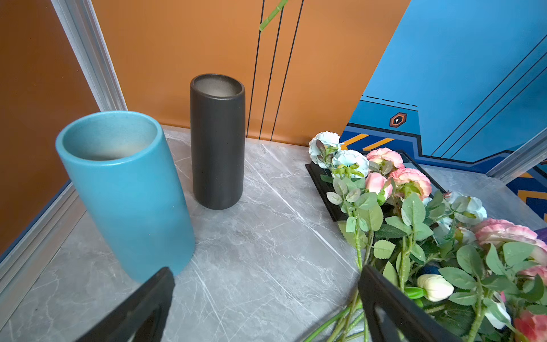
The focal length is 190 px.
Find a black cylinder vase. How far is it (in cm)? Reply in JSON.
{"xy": [217, 141], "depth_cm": 26.6}
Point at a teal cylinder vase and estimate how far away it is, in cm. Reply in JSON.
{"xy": [127, 193], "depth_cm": 15.4}
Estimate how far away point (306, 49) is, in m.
0.416
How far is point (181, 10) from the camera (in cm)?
37.0
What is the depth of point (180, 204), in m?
0.224
